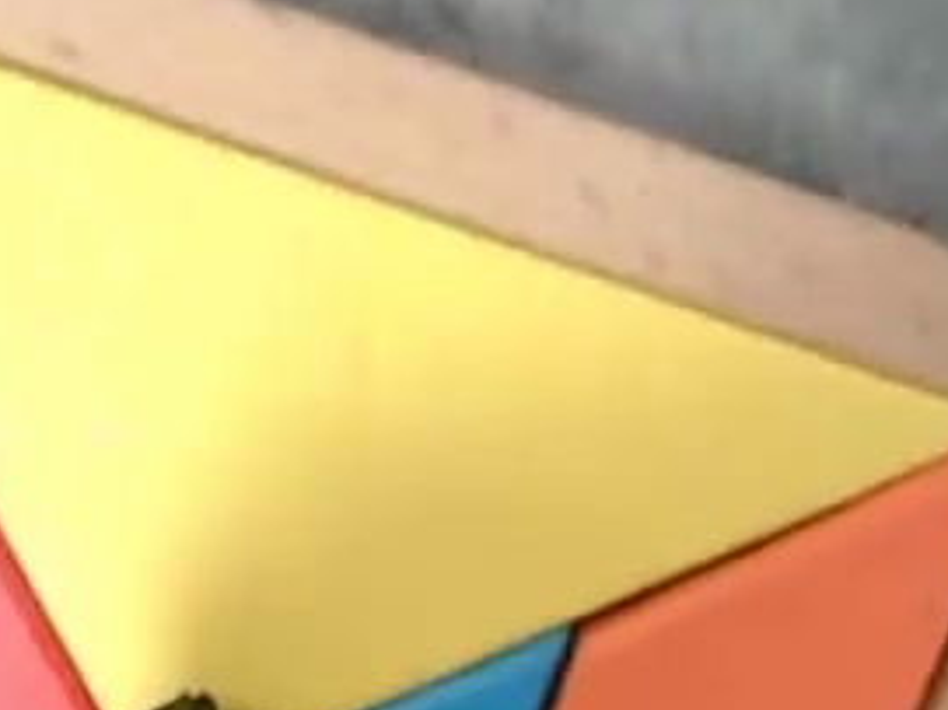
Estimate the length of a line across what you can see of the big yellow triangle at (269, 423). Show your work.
Real span ≈ 4.0 cm
Opposite edges: (175, 692), (351, 194)
Apparent span = √((351 - 175)² + (692 - 194)²) = 528 px
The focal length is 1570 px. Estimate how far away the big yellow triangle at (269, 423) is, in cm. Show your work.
Depth = focal length × real span / apparent span = 1570 × 4.0 / 528 = 11.9 cm
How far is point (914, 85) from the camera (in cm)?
11.5
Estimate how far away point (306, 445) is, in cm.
11.7
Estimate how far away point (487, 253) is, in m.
0.112
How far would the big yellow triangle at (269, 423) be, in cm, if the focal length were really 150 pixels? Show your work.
Depth = focal length × real span / apparent span = 150 × 4.0 / 528 = 1.1 cm
